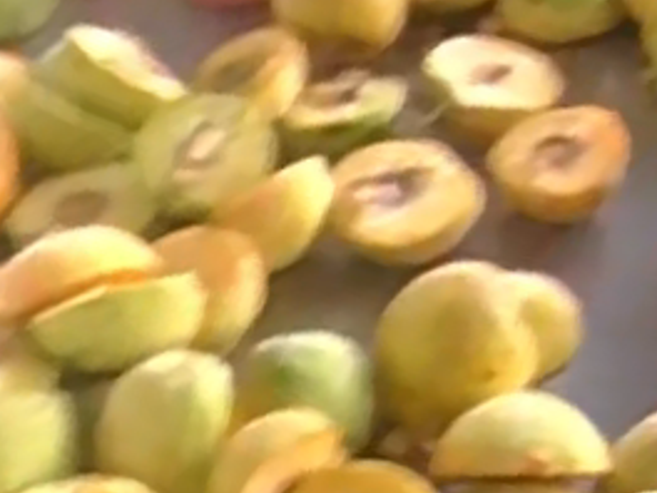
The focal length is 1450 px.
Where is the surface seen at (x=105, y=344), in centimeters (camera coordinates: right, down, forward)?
(-8.2, 3.7, 55.0)

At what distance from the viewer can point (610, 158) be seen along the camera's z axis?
64.6 centimetres

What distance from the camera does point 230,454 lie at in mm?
505

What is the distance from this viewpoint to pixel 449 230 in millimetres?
625

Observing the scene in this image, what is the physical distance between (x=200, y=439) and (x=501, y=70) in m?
0.287

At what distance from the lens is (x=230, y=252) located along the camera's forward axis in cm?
59.2

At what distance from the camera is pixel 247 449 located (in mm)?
503

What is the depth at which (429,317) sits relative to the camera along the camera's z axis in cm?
56.0

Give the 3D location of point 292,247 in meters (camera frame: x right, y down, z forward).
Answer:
(-0.015, 0.001, 0.618)

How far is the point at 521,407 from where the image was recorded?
20.22 inches

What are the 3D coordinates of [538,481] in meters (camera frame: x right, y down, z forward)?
(0.073, 0.082, 0.501)

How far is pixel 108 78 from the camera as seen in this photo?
693 millimetres

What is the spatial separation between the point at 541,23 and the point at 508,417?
1.040 feet

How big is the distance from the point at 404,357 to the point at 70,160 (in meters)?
0.217

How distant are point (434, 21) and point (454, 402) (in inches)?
12.61

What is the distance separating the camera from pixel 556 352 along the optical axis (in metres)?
0.579
